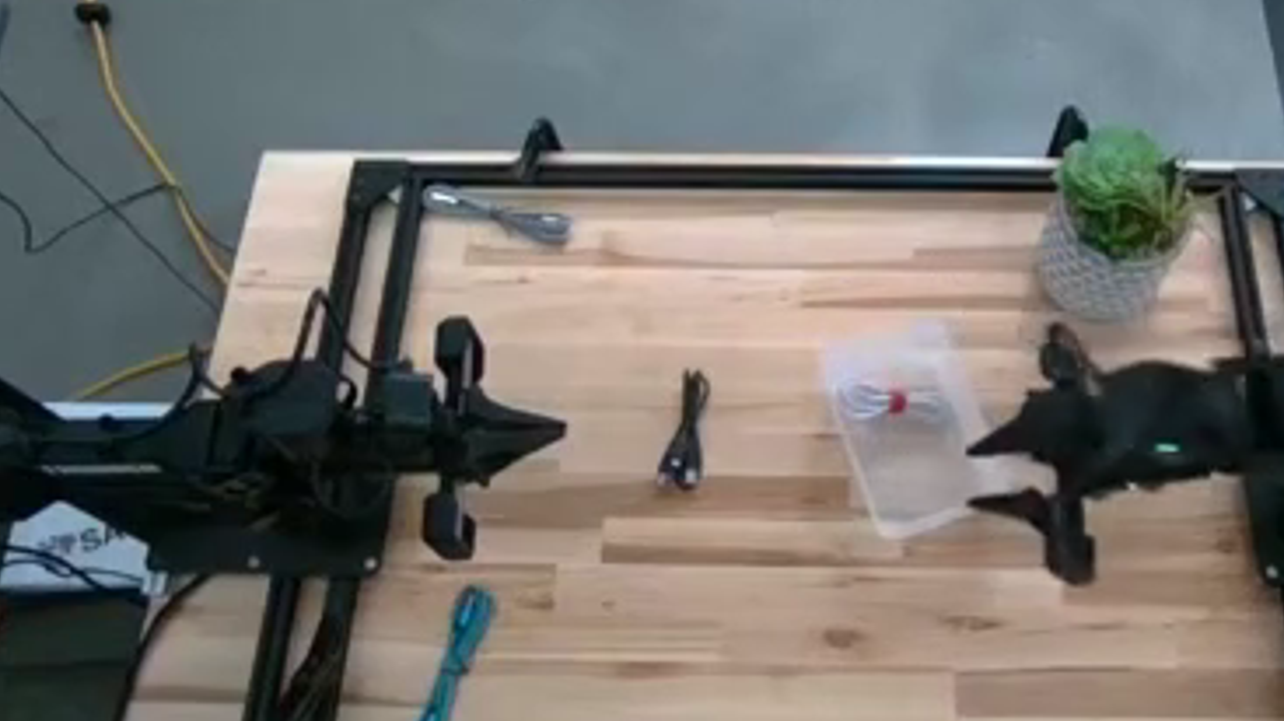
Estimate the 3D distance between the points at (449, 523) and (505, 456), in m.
0.082
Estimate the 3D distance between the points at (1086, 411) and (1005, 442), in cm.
10.3
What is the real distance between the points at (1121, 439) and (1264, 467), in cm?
10.1
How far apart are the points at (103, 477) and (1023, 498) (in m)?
0.706
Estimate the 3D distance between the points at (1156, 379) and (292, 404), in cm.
59.1
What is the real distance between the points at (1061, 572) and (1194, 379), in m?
0.173
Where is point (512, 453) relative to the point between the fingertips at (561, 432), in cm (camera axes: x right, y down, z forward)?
-3.8, 1.6, -0.4
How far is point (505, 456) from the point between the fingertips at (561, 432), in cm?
4.9
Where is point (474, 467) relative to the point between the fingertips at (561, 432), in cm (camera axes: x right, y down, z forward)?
-6.0, 2.5, -3.2
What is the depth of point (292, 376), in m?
0.792
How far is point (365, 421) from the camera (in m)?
0.857
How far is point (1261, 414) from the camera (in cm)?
75.5
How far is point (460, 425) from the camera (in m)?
0.881
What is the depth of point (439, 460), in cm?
85.8
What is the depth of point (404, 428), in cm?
80.2
